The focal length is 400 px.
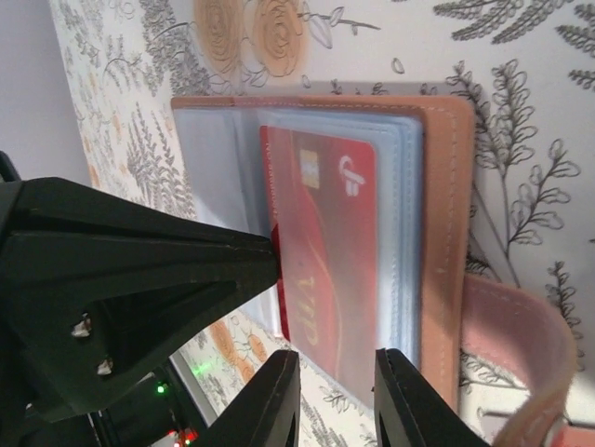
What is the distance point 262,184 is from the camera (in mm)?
146

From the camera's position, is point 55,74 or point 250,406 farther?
point 55,74

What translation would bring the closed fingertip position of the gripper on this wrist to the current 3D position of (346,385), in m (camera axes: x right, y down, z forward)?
(0.006, 0.020, 0.040)

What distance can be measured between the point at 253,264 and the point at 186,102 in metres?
0.09

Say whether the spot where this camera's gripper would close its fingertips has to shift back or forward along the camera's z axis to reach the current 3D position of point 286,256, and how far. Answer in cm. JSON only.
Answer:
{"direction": "forward", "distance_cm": 4.9}

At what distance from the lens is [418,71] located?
8.9cm

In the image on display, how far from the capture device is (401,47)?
9.2cm

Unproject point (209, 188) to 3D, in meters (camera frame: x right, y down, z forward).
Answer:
(-0.038, -0.015, 0.178)

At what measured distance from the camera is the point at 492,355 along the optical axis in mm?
92

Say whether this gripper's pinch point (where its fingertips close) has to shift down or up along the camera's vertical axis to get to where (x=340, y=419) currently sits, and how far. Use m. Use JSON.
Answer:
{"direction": "down", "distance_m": 0.049}

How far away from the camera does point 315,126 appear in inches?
4.39

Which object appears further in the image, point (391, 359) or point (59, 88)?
point (59, 88)

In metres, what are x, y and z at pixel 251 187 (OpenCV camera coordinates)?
(-0.016, -0.013, 0.148)

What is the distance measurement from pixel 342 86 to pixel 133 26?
180 millimetres

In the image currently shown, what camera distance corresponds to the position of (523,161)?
0.07 meters

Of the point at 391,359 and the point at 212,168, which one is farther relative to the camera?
the point at 212,168

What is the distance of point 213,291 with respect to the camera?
0.15 m

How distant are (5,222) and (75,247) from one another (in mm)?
21

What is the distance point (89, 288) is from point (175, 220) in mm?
35

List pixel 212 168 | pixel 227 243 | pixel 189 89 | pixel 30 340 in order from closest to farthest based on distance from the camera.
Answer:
1. pixel 30 340
2. pixel 227 243
3. pixel 212 168
4. pixel 189 89

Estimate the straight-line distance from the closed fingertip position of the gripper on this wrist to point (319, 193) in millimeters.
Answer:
50

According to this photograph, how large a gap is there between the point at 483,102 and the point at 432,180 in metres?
0.02

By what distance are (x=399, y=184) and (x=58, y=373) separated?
113 mm

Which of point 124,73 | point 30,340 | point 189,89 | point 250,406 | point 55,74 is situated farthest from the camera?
point 55,74

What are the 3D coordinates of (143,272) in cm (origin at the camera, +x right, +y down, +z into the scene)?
(-4.5, 1.4, 12.2)

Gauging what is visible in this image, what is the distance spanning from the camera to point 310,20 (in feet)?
0.38

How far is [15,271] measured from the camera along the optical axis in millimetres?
107
